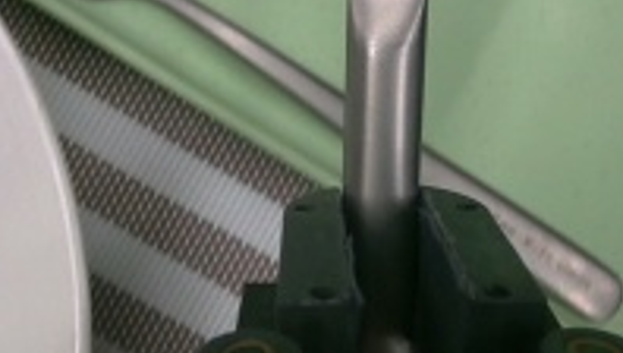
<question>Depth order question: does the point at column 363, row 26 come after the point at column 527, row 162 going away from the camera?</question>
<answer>no</answer>
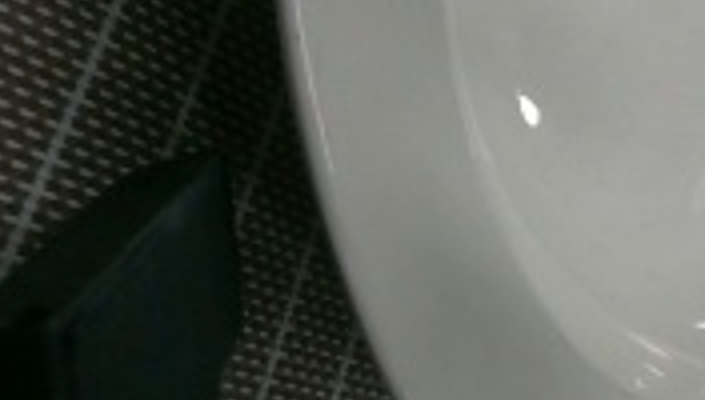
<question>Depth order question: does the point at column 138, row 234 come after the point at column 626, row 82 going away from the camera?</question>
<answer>no</answer>
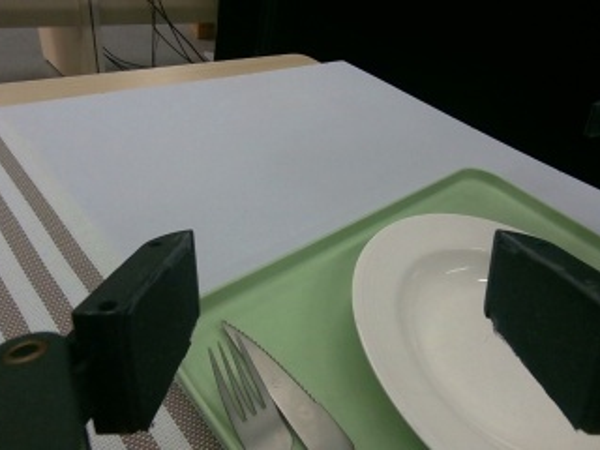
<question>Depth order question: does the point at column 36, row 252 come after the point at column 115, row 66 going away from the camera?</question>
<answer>no</answer>
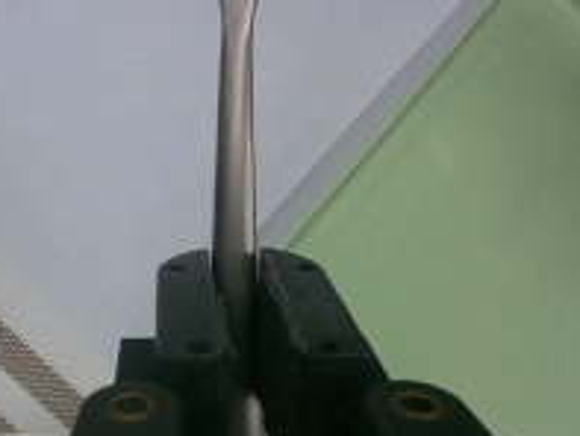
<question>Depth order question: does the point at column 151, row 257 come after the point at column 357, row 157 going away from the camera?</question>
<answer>no</answer>
